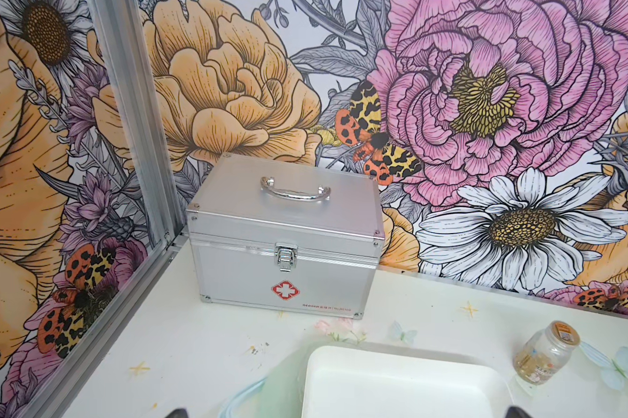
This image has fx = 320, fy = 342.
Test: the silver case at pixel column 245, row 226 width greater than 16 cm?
yes
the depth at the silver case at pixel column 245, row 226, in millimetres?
roughly 399 mm
